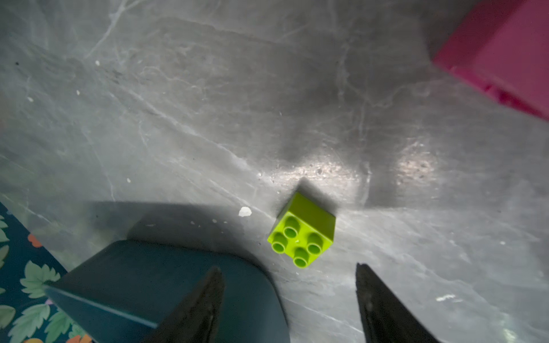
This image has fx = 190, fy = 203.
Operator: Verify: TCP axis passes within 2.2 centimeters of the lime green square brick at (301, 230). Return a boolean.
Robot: True
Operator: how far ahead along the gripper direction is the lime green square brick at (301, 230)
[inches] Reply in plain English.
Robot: In the pointing direction, the distance still to close between the jaws and the lime green square brick at (301, 230) is 1 inch.
